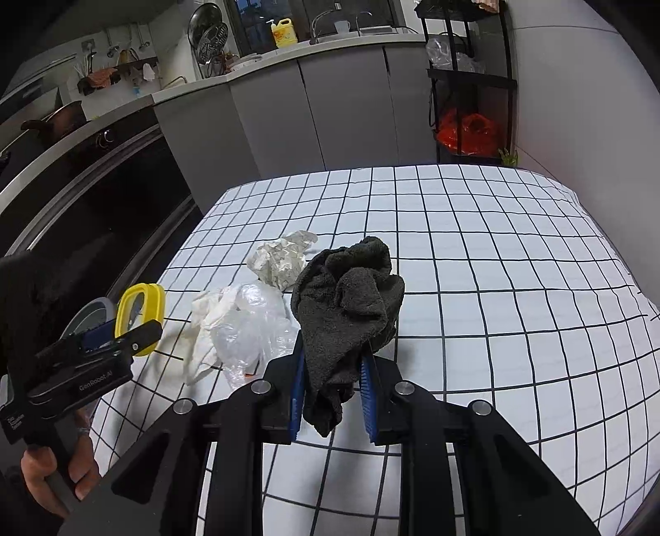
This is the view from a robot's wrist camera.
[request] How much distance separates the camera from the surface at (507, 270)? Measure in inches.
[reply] 8.5 in
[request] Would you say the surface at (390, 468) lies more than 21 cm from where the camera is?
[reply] no
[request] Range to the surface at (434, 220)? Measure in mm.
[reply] 294 mm
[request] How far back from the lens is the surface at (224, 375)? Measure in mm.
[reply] 206 mm
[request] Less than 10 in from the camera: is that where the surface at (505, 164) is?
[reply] no
